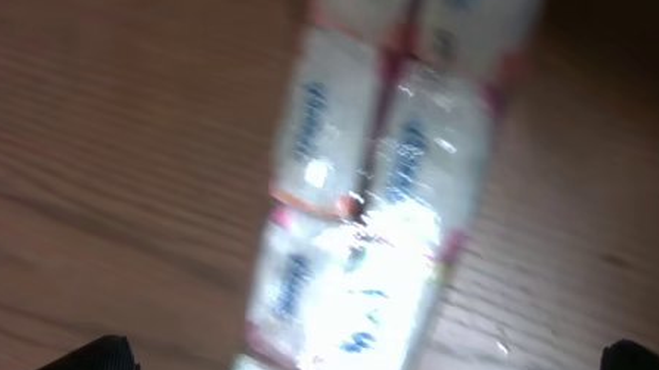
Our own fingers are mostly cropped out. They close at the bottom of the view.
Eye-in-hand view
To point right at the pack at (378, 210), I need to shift 0.4 cm to the right and 0.4 cm up.
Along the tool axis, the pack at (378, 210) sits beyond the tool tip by 5.9 cm.
